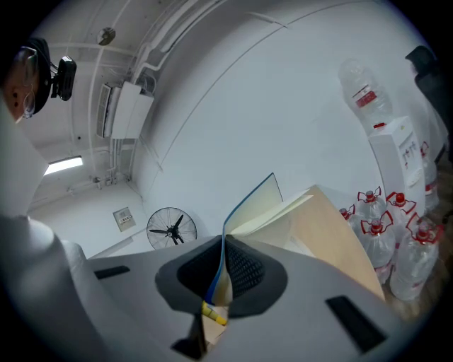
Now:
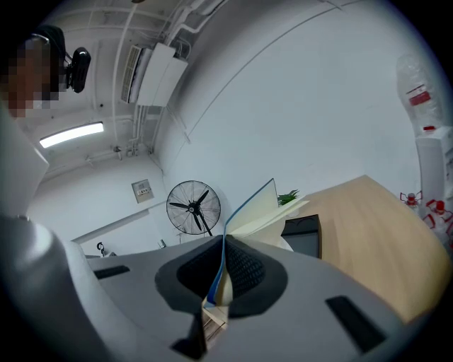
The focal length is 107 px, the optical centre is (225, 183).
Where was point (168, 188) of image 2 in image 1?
[148, 215]
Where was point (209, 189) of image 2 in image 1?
[183, 214]
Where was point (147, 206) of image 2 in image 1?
[130, 233]
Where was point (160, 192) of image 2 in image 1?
[141, 219]
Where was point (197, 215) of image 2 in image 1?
[176, 239]
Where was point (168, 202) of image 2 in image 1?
[148, 229]
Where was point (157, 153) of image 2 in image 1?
[135, 180]
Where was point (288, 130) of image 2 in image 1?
[239, 157]
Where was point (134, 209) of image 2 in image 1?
[118, 238]
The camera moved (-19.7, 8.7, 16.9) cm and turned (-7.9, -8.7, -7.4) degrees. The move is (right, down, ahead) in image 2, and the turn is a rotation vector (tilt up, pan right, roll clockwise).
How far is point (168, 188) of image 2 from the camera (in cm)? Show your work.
In image 1: (148, 215)
Lens distortion: too large to triangulate
Depth by eye ≈ 268.9 cm
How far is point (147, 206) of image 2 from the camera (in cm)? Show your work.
In image 1: (130, 233)
Lens distortion: too large to triangulate
Depth by eye ≈ 233.3 cm
